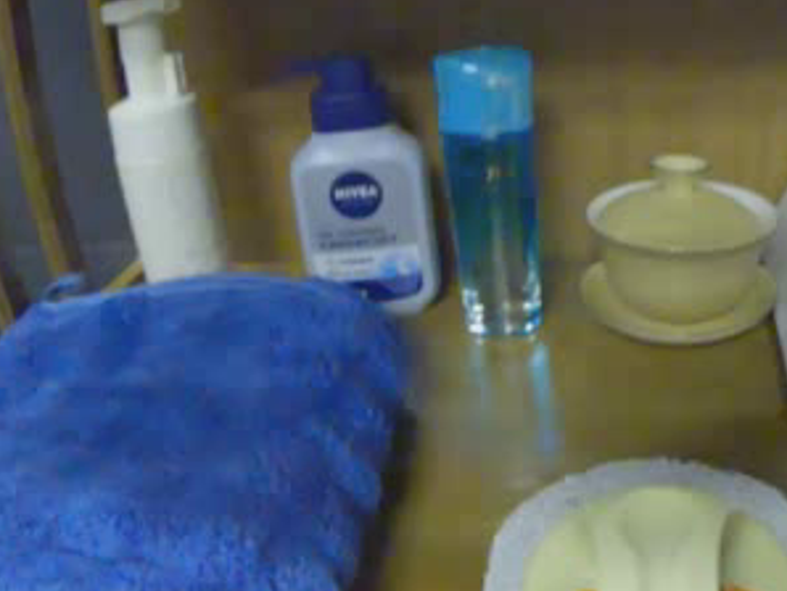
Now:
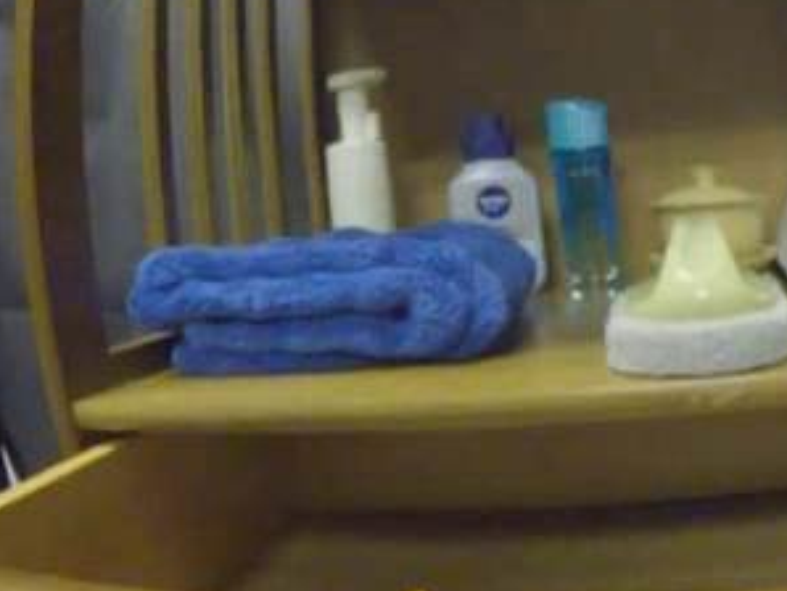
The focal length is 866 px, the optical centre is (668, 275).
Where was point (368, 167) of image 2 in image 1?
[170, 141]
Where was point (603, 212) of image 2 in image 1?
[518, 212]
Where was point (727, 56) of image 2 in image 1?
out of view
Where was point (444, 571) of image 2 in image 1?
out of view
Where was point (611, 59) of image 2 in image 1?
out of view
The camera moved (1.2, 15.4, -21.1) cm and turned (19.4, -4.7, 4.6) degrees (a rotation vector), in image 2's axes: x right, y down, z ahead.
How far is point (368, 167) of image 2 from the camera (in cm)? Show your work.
Match in image 1: (170, 141)
Lens distortion: too large to triangulate
Depth ≈ 56.9 cm
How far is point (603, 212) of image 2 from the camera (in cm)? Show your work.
Match in image 1: (518, 212)
Lens distortion: too large to triangulate
Depth ≈ 57.7 cm
